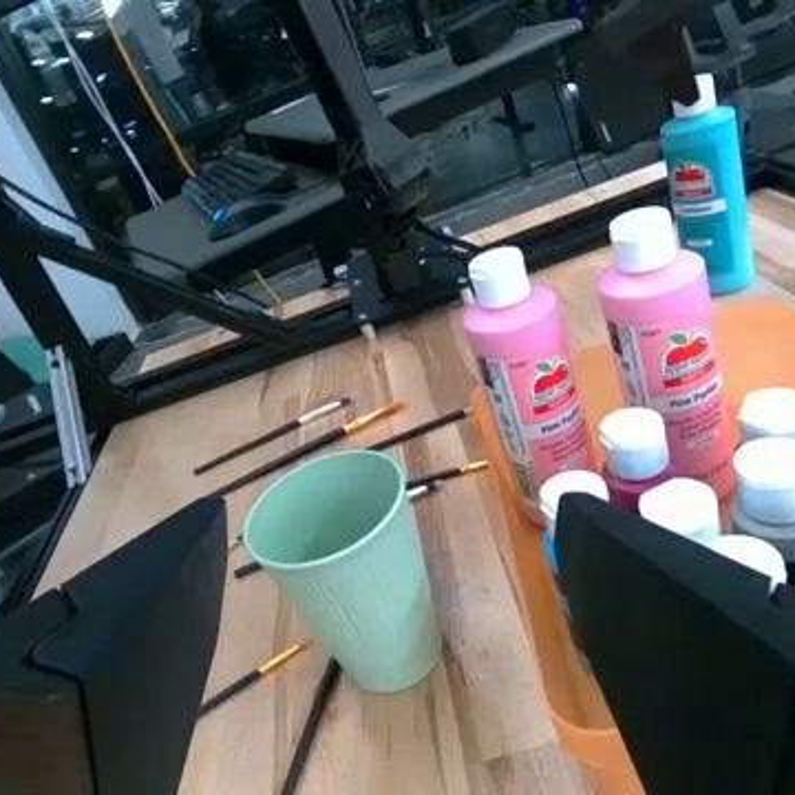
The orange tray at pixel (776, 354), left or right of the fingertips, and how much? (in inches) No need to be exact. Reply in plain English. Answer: Relative to the jaws, the side-to-side position of the orange tray at pixel (776, 354) is 10 in to the right.
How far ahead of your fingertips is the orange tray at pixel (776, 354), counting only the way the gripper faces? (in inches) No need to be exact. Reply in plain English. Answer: The fingertips would draw level with the orange tray at pixel (776, 354) after a forward move of 12 in.
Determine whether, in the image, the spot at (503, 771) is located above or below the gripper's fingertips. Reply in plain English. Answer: The spot at (503, 771) appears below the gripper's fingertips in the image.
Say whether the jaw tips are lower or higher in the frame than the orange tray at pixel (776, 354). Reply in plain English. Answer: The jaw tips are lower in the frame.
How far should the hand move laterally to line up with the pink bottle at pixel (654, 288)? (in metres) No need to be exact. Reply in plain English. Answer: With respect to the gripper tips, the lateral displacement of the pink bottle at pixel (654, 288) is 0.14 m to the right.
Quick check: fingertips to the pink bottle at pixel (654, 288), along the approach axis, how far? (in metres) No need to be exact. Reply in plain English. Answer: In the gripper's forward direction, the gap from the tips to the pink bottle at pixel (654, 288) measures 0.23 m.
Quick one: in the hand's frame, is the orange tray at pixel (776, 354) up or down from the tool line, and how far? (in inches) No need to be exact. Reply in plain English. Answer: The TCP, moving up or down in the end effector's frame to center on the orange tray at pixel (776, 354), needs to go 3 in down.
